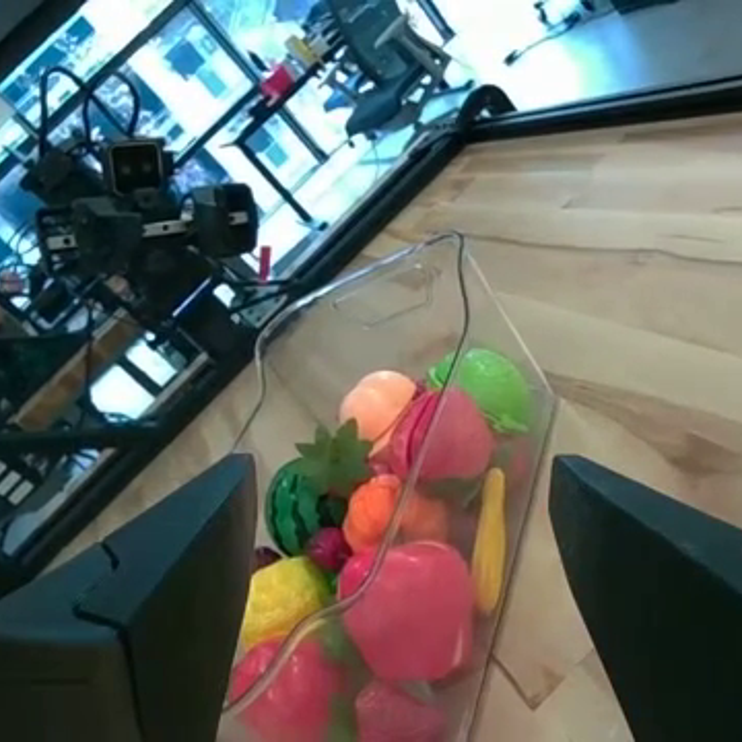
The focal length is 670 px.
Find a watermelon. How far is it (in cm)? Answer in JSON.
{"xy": [304, 512], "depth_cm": 33.2}
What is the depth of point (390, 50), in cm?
349.8
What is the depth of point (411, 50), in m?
3.477
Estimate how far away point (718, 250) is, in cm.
36.5
